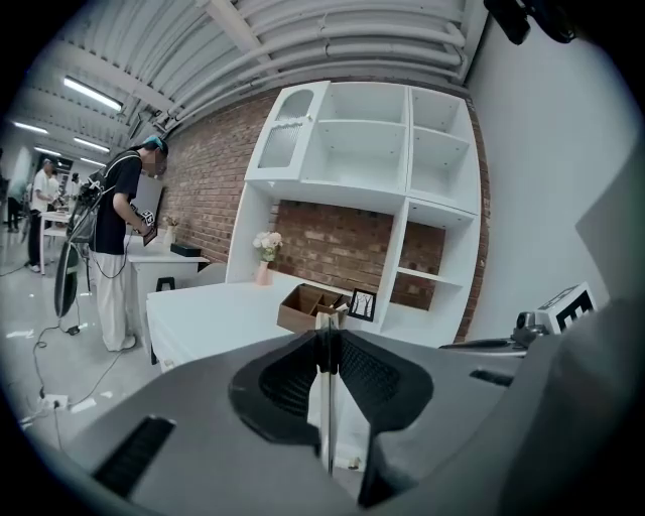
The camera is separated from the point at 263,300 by 60 cm.
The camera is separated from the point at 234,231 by 66 cm.
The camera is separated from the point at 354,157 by 75 cm.
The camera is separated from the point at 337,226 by 85 cm.
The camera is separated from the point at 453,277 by 50 cm.
